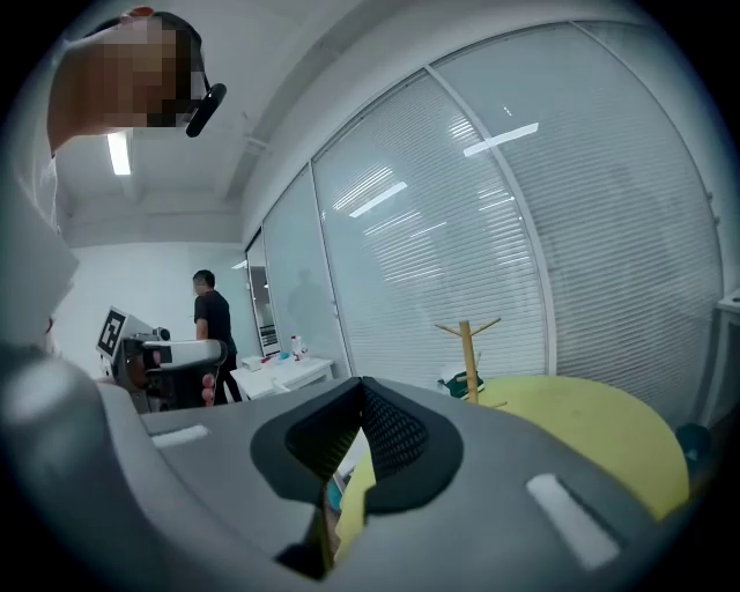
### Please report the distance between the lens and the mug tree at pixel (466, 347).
32.2 centimetres

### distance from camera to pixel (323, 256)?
118.3 centimetres

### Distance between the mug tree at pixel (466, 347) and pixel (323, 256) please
106.6 centimetres

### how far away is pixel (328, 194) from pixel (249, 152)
176.1 centimetres

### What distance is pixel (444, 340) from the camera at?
74.9 centimetres

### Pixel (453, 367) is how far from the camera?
58.8 centimetres

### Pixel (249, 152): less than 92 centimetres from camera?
no

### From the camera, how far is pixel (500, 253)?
57.0 centimetres

